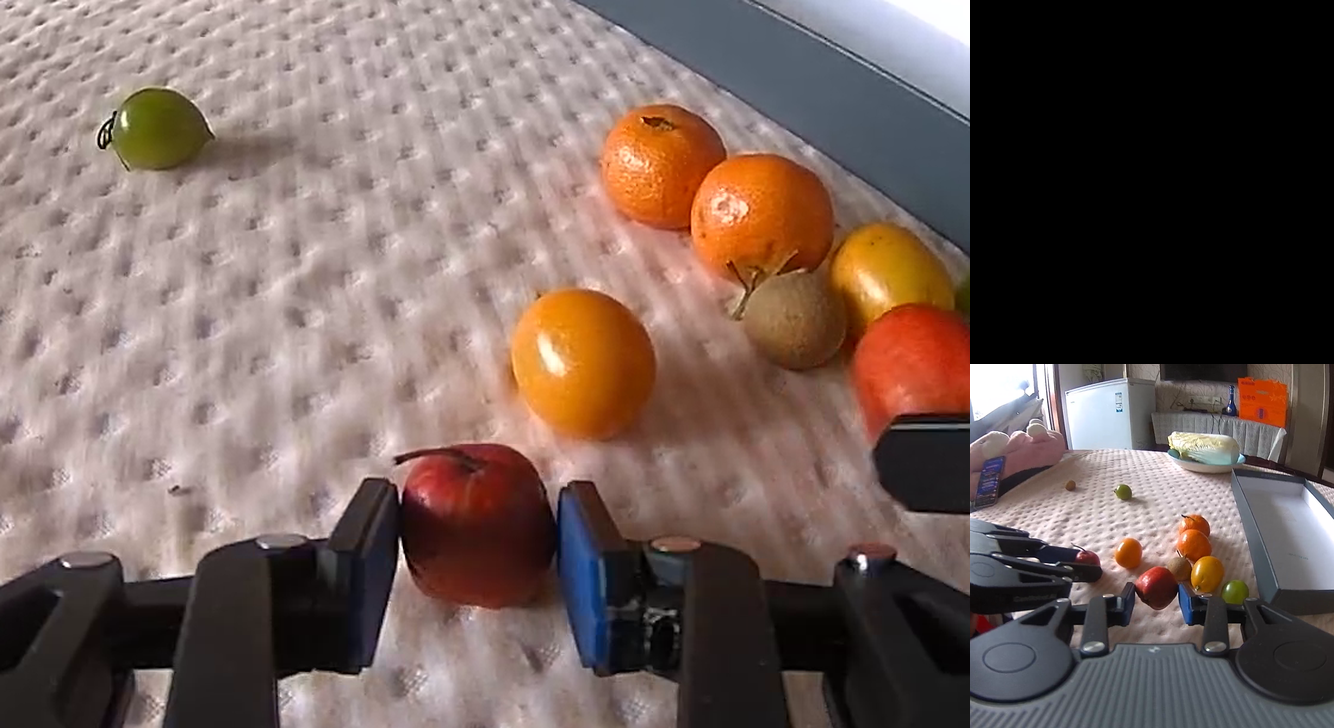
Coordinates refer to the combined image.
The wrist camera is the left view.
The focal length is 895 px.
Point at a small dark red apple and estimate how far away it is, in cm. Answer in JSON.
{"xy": [478, 524], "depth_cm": 14.9}
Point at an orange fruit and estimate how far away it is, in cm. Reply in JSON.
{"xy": [583, 363], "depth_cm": 18.6}
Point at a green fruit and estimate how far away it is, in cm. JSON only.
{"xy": [156, 128], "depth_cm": 27.2}
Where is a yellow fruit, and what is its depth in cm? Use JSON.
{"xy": [892, 273], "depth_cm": 20.7}
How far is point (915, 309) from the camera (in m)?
0.163
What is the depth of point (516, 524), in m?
0.150
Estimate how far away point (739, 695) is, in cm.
7.0
